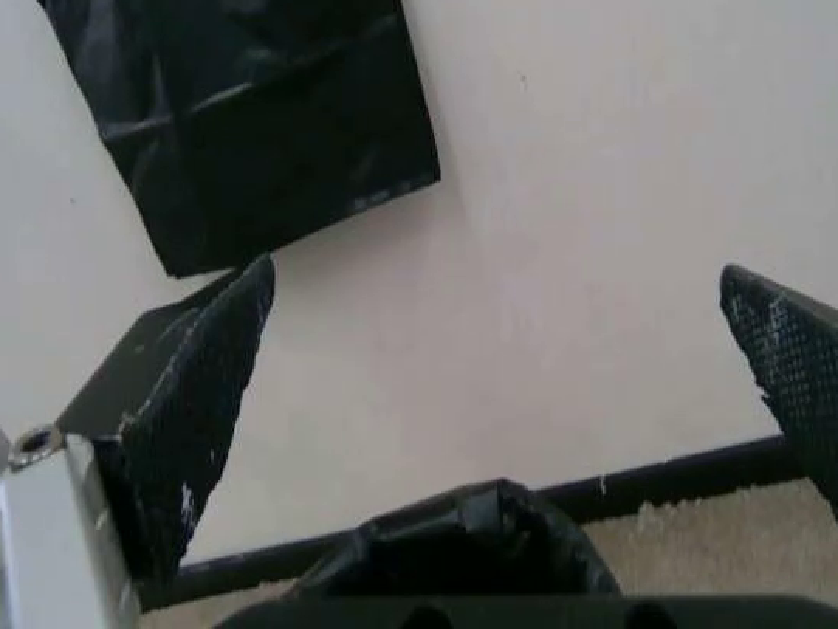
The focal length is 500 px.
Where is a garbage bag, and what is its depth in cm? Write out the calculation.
Pixel: (226, 17)
Opposite edges: (83, 90), (400, 4)
Size in the image = √((400 − 83)² + (90 − 4)²) = 328 px
Real size ≈ 30.0 cm
Distance = focal length × real size / size in the image = 500 × 30.0 / 328 = 45.7 cm
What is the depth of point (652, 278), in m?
0.535
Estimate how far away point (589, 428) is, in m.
0.618
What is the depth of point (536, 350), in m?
0.583
